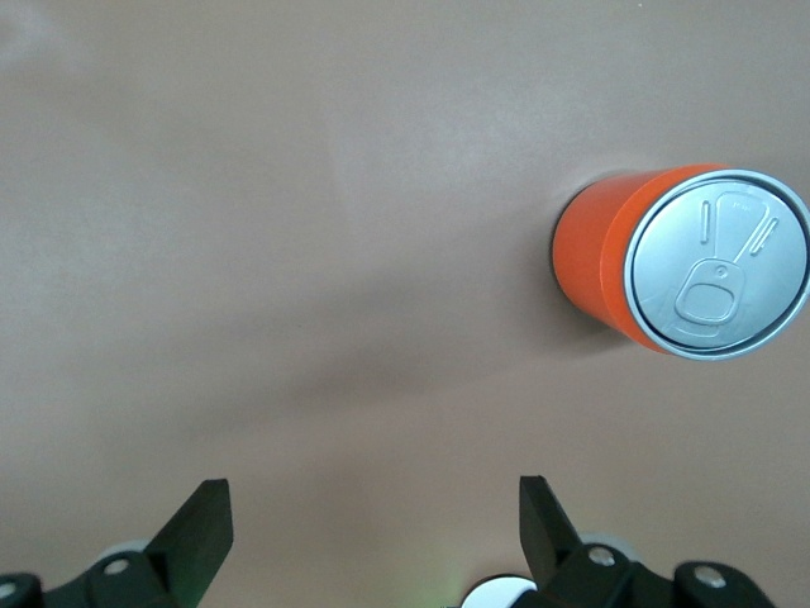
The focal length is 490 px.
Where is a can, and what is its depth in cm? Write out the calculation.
Location: (685, 259)
Opposite edges: (681, 167), (681, 355)
Size in the image = 355 - 167 = 188 px
Actual size ≈ 16.4 cm
Depth = focal length · actual size / size in the image = 490 · 16.4 / 188 = 42.7 cm
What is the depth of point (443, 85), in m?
0.580
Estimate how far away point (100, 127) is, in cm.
59.9
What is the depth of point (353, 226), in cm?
61.7
